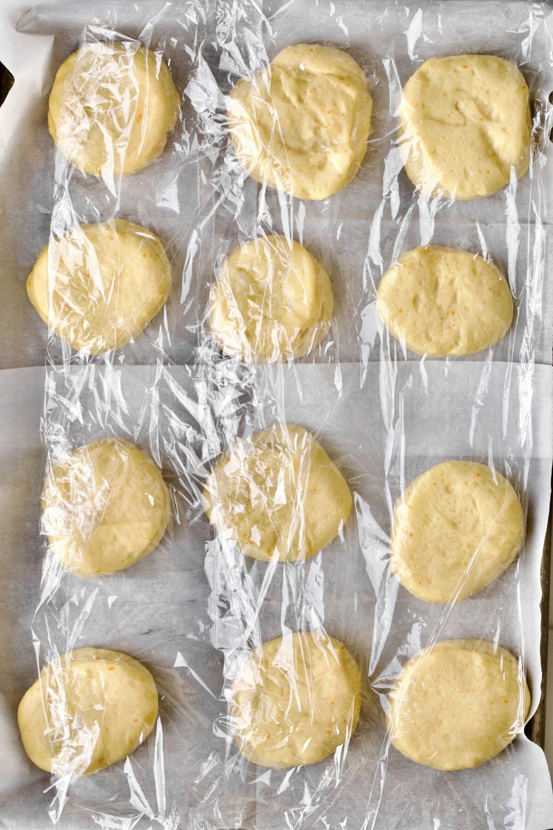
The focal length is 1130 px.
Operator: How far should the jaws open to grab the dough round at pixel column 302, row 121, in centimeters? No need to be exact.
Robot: Just about 8 centimeters.
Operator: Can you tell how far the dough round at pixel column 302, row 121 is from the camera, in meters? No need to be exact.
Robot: Approximately 0.65 meters.
